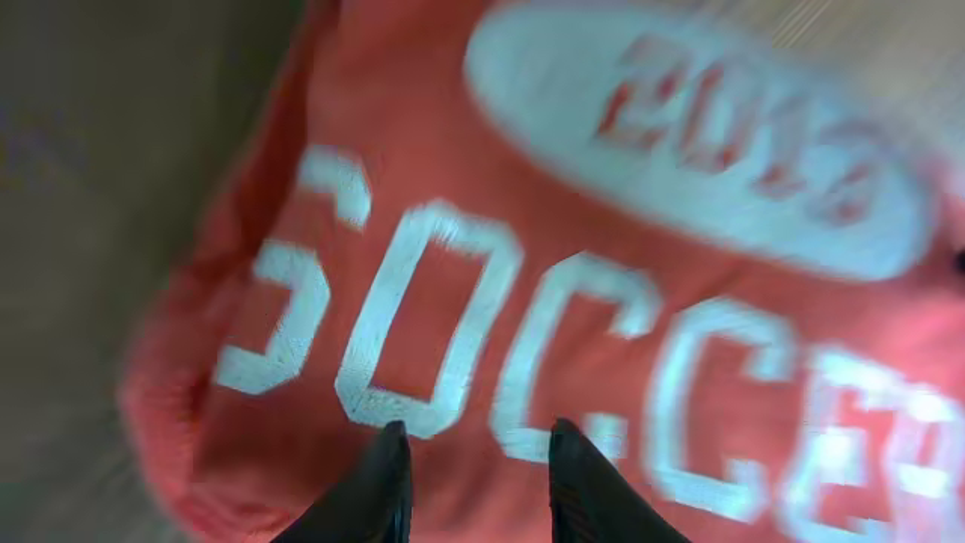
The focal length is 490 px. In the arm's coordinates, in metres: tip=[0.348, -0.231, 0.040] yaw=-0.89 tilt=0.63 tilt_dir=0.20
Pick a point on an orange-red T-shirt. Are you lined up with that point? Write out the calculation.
Orange-red T-shirt: pixel (570, 217)
Where the gripper would land if lowered straight down: (451, 421)
Gap right in the picture ≈ 0.032 m
Gap up in the picture ≈ 0.052 m
Picture right, in the arm's axes = (cos(yaw), sin(yaw)) = (cos(-0.89), sin(-0.89)) = (0.629, -0.777)
Picture up, in the arm's axes = (-sin(yaw), cos(yaw)) = (0.777, 0.629)
Move = gap right * picture right + gap up * picture up = 0.032 * (0.629, -0.777) + 0.052 * (0.777, 0.629) = (0.061, 0.008) m
Target = tip + move = (0.348, -0.231) + (0.061, 0.008) = (0.409, -0.223) m
Length of the move = sqrt(0.061^2 + 0.008^2) = 0.062 m
Lined up (within 0.02 m)? 0.062 >= 0.02, so no
